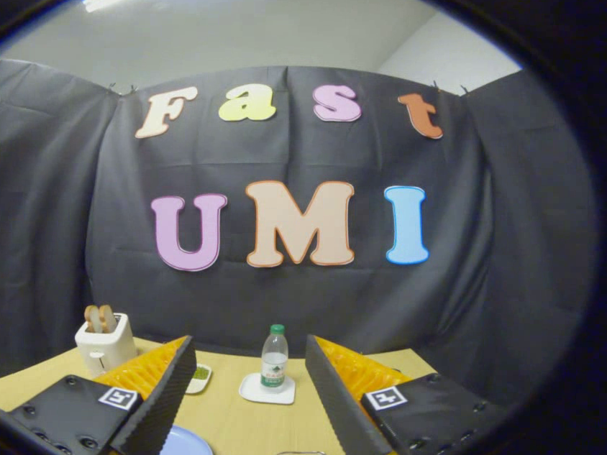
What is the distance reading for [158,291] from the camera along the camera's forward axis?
27.87 inches

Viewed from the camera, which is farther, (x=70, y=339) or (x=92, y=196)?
(x=92, y=196)

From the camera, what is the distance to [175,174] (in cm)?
77.0

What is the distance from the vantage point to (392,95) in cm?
83.0

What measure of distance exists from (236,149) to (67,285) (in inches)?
38.02

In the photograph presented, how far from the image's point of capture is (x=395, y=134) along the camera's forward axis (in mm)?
795

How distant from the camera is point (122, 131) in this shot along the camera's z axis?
2.570ft

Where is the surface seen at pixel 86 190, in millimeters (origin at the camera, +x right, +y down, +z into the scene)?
(-958, -232, 718)

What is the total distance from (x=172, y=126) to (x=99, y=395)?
105.9 cm

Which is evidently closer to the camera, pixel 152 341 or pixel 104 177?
pixel 152 341

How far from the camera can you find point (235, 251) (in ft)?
2.431

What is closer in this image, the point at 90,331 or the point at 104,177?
the point at 90,331

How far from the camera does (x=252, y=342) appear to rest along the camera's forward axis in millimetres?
709

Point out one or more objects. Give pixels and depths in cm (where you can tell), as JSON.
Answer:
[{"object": "small white dish", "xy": [200, 376]}, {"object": "wooden table", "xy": [239, 425]}, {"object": "white toaster", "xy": [103, 345], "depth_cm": 31.8}, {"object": "water bottle", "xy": [273, 359]}, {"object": "white coaster", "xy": [260, 394], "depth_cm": 43.1}]

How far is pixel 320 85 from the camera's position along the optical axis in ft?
2.717

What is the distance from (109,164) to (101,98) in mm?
556

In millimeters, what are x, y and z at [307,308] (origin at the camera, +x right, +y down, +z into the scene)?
(21, 302, 731)

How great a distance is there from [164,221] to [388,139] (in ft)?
2.929
